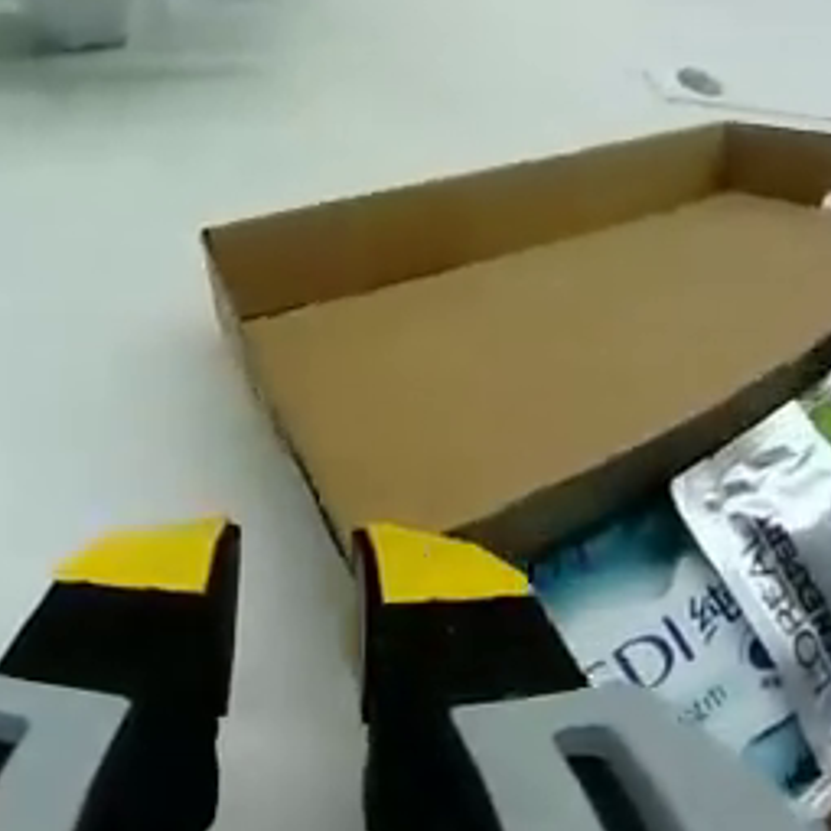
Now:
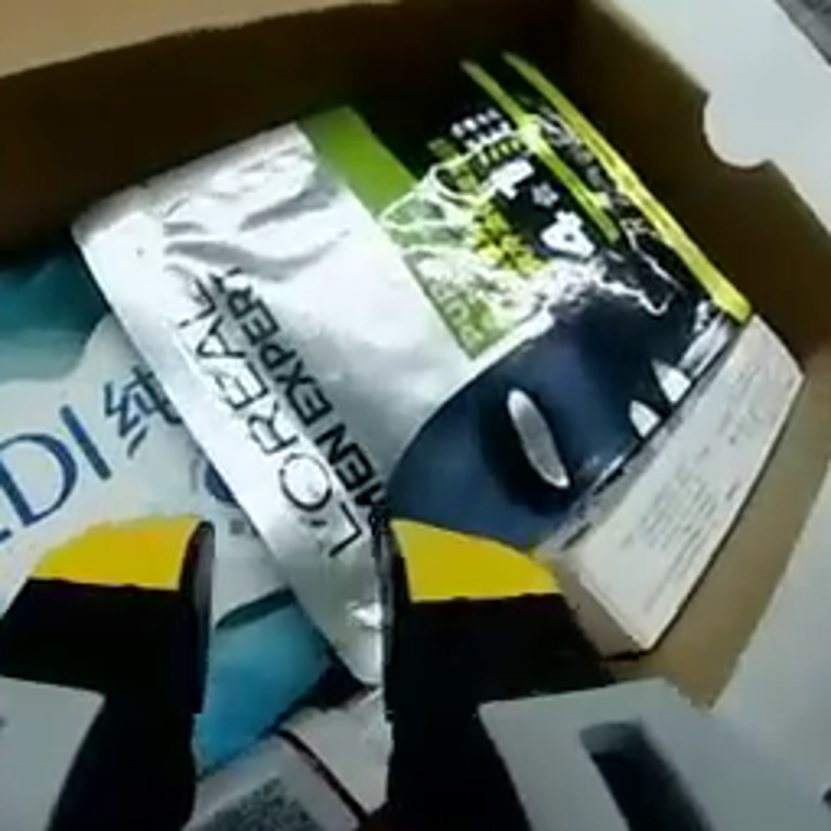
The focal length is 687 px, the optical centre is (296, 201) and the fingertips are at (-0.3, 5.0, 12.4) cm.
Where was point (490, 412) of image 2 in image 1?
out of view
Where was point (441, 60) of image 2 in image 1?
out of view
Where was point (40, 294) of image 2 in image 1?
[645, 540]
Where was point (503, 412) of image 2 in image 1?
out of view
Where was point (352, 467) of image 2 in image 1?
out of view
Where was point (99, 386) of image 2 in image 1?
[686, 599]
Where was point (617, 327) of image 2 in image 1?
out of view
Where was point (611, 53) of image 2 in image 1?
out of view
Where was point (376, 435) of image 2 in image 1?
out of view
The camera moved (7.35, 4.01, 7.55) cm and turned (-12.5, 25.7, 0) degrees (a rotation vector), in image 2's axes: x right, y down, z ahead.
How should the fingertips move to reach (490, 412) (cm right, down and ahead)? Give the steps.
In image 1: out of view, so can't triangulate
Depth by eye ≈ 14.3 cm
Right of the camera ≈ 4.3 cm
Down from the camera ≈ 4.7 cm
From the fingertips = (right, down, depth) - fingertips = (4.3, 4.7, 14.3) - (-0.3, 5.0, 12.4) = (4.6, -0.3, 1.9) cm
Between the fingers? no
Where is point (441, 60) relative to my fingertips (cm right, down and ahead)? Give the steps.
In image 1: out of view, so can't triangulate
Depth by eye ≈ 19.9 cm
Right of the camera ≈ 4.3 cm
Down from the camera ≈ -4.2 cm
From the fingertips = (right, down, depth) - fingertips = (4.3, -4.2, 19.9) - (-0.3, 5.0, 12.4) = (4.6, -9.2, 7.5) cm
Between the fingers? no
